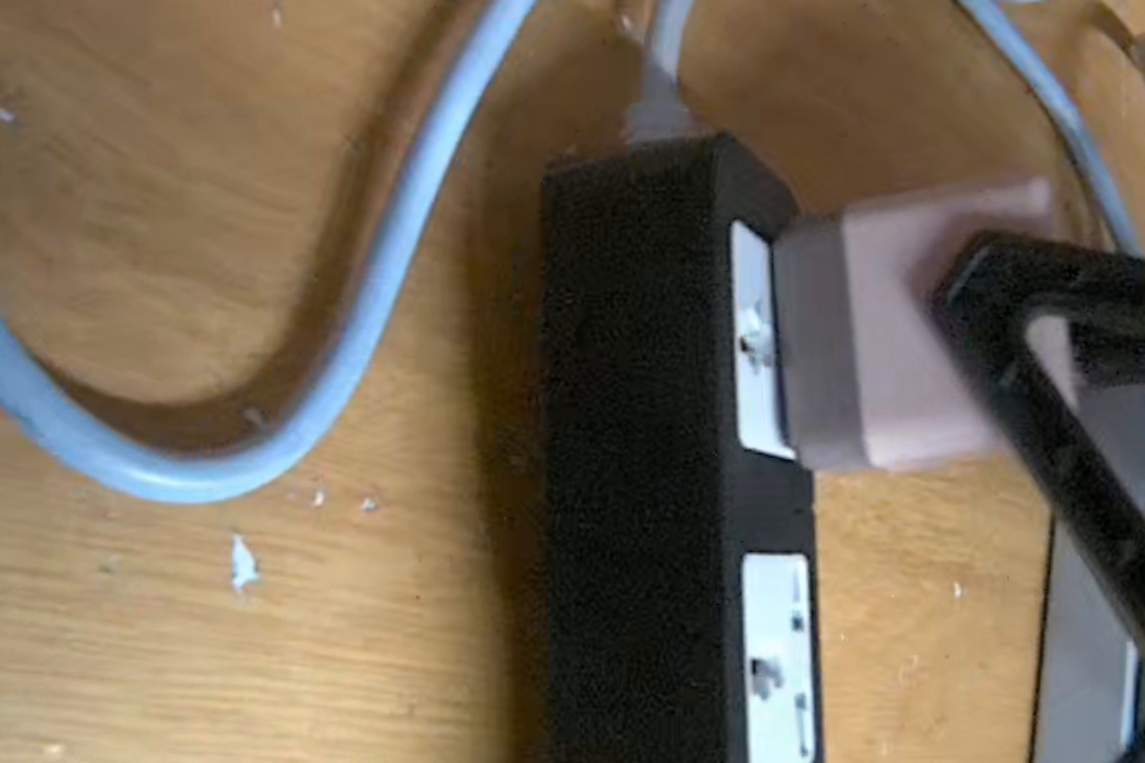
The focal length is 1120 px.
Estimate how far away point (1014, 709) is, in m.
0.322
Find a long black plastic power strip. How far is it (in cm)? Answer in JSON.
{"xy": [666, 725], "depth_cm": 17.1}
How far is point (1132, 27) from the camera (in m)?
0.389
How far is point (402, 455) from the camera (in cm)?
19.1
